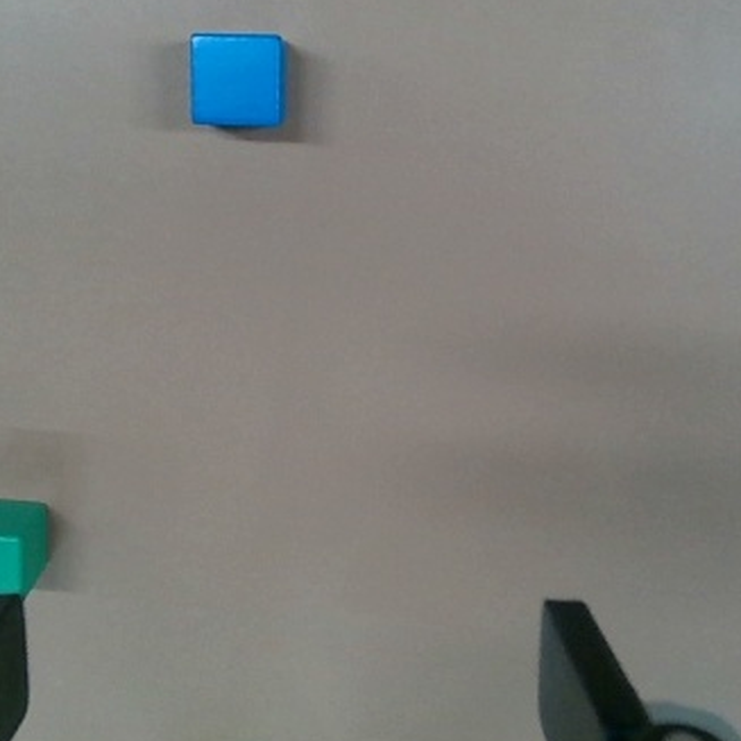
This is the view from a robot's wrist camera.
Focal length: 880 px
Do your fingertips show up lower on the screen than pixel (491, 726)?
No.

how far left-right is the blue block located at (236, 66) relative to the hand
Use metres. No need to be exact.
Left by 0.05 m.

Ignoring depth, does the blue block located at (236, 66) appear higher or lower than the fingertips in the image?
Higher.

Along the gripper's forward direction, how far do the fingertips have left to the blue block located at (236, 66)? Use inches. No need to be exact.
14 in.

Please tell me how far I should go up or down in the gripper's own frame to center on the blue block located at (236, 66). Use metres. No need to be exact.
Up by 0.15 m.

